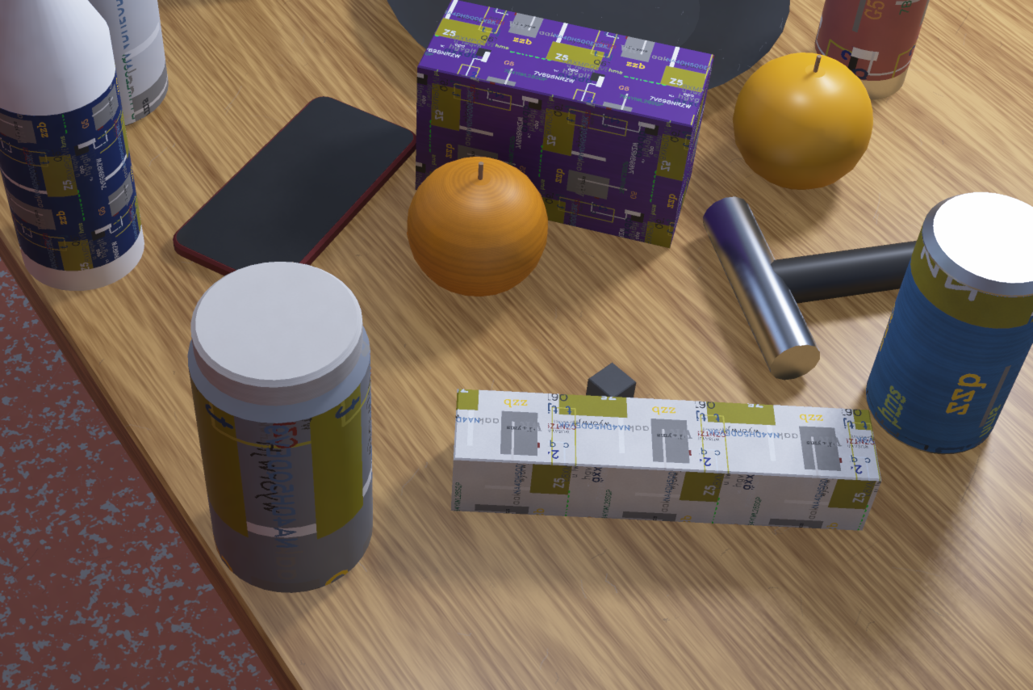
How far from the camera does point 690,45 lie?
973mm

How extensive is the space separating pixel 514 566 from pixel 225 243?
248 millimetres

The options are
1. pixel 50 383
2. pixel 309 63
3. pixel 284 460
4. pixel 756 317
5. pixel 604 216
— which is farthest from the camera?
pixel 50 383

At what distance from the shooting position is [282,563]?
0.674 metres

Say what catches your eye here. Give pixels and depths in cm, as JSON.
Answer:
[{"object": "box", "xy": [566, 115], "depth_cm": 81.0}]

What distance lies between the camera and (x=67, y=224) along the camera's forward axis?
2.548 ft

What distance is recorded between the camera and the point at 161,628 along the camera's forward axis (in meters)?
1.463

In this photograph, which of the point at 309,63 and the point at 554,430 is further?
the point at 309,63

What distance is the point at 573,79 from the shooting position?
81.3 centimetres

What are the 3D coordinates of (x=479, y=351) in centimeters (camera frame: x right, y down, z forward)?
(-1.9, 0.3, 80.1)

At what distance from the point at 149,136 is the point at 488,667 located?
39.3cm

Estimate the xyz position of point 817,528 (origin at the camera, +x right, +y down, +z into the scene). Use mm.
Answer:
(143, 87, 739)

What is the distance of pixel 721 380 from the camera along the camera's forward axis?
0.798 meters

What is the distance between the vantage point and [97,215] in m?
0.780

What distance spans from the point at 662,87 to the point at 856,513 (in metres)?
0.243

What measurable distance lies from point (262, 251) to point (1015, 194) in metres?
0.435

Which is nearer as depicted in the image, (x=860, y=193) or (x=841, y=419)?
(x=841, y=419)

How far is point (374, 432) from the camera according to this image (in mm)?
762
